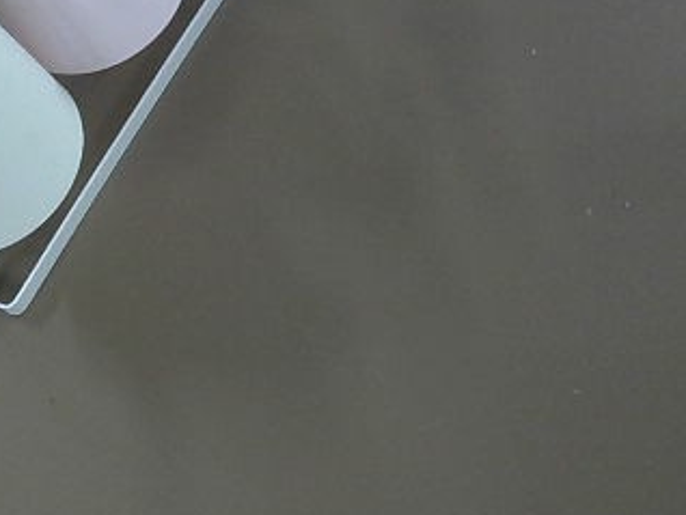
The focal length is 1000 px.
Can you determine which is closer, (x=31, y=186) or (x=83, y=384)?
(x=31, y=186)

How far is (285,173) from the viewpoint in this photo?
0.43 meters

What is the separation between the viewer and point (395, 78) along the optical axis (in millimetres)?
438

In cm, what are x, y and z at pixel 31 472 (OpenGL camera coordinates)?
(-12.4, -8.6, -39.1)

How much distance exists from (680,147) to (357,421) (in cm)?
17.5

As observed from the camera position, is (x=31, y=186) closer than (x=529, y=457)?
Yes

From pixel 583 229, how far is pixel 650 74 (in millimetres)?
75

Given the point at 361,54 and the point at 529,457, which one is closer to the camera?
the point at 529,457

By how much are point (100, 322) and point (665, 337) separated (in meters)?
0.23

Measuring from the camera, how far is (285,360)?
15.94 inches

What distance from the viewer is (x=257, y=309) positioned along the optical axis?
16.14 inches

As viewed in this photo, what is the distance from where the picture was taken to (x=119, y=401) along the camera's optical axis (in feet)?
1.31

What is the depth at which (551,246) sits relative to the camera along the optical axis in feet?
1.38

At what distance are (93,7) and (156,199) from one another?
0.12m

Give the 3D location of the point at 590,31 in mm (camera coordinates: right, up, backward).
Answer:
(105, 97, -445)

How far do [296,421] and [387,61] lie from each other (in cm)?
16.0

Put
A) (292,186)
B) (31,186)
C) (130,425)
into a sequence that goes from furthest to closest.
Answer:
(292,186) > (130,425) > (31,186)

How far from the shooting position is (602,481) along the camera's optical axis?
1.300 feet

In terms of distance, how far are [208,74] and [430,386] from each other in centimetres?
16.4

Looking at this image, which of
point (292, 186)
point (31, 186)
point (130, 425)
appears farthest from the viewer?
point (292, 186)

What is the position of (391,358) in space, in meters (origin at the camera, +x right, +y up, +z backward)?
(0.019, -0.040, -0.406)

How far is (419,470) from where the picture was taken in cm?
39.6

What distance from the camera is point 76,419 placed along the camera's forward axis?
1.301ft
